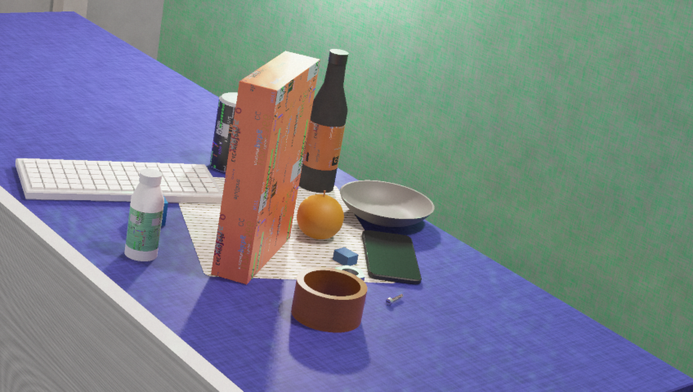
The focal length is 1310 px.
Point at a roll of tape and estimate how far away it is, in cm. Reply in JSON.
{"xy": [328, 307], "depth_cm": 167.2}
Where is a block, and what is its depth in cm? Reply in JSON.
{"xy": [345, 256], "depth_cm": 187.7}
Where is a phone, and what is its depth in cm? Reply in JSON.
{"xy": [391, 257], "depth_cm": 191.7}
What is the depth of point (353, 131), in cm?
258.3
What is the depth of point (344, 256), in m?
1.88
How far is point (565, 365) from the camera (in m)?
1.71
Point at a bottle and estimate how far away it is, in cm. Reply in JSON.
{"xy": [326, 128], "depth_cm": 208.9}
